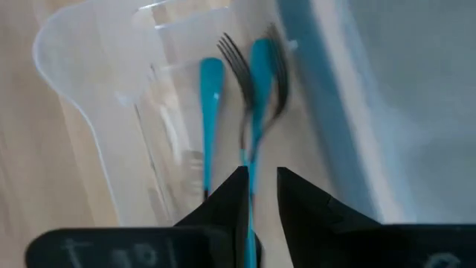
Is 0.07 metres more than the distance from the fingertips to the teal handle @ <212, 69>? no
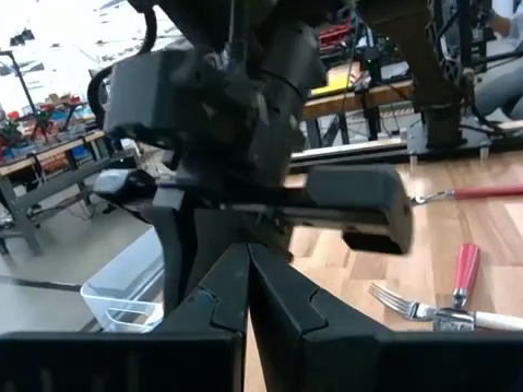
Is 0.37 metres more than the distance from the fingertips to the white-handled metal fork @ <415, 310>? yes
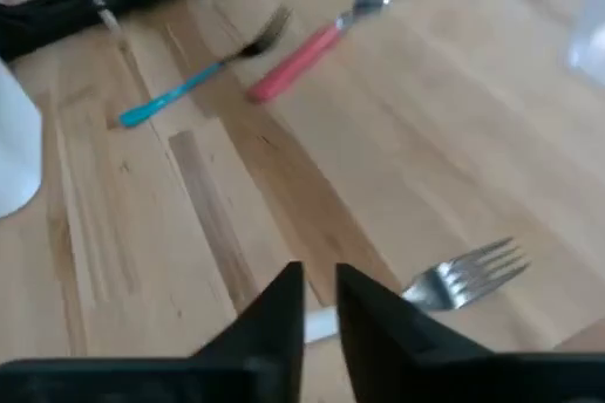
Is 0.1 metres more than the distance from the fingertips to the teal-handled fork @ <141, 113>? no
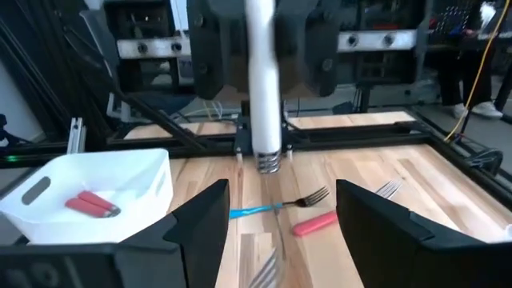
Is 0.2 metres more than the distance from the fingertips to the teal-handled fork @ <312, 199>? no
